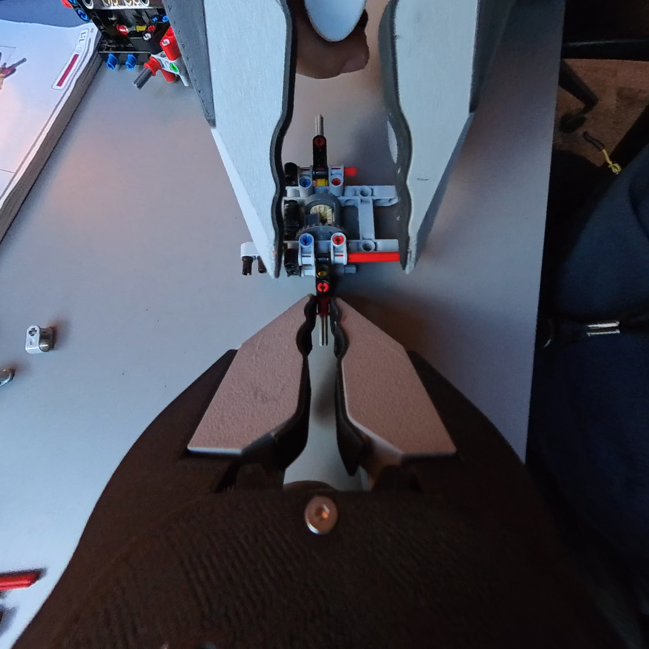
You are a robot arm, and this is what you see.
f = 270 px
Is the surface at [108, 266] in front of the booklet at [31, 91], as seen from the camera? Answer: Yes.
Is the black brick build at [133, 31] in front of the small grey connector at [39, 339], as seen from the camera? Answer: No.
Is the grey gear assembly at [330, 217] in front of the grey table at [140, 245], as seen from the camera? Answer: Yes.
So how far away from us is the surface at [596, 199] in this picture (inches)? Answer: Approximately 7.9in.
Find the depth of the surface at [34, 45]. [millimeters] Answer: About 212mm from the camera.
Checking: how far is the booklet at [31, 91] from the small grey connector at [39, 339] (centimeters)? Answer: Close to 19.4cm.
